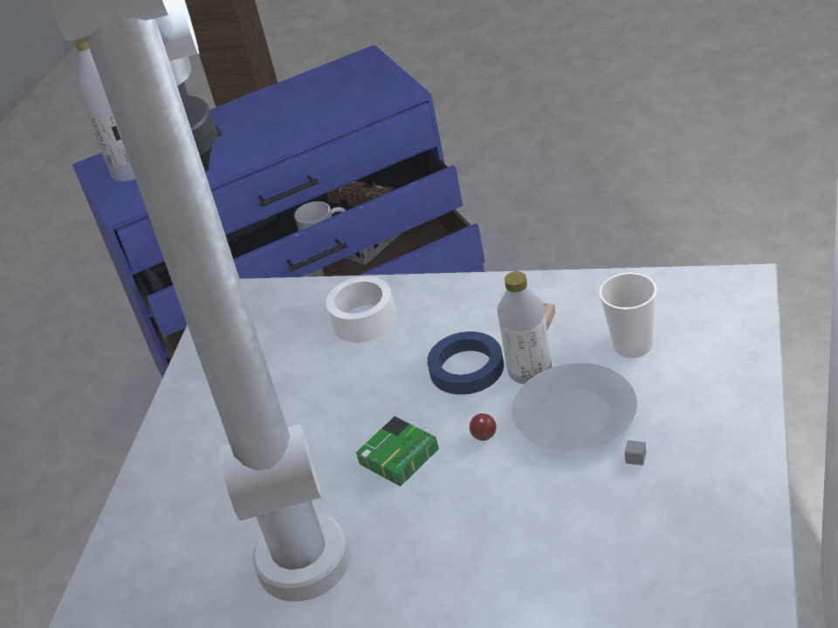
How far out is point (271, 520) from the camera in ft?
4.99

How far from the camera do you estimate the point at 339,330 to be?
194.8 cm

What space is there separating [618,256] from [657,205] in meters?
0.23

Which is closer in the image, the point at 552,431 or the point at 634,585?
the point at 634,585

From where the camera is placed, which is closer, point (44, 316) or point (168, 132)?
point (168, 132)

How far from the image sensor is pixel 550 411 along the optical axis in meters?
1.76

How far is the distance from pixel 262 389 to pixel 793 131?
2.42 meters

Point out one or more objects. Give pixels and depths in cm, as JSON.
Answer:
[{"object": "bottle", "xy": [523, 330], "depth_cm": 174.5}, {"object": "plate", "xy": [574, 406], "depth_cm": 175.5}]

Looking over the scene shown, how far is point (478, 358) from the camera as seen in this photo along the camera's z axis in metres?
1.87

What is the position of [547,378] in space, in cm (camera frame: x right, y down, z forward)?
(18.2, 9.1, 179.2)

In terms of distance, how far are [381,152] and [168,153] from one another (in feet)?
4.92

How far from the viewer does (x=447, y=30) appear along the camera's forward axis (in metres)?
4.25

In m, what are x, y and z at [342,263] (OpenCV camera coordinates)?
(-0.176, -0.116, 2.926)

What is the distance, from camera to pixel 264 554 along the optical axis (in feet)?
5.28

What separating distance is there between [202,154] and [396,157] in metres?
1.14

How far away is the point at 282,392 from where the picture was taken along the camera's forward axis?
1.89m

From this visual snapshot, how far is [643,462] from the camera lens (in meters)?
1.66

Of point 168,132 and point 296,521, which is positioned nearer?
point 168,132
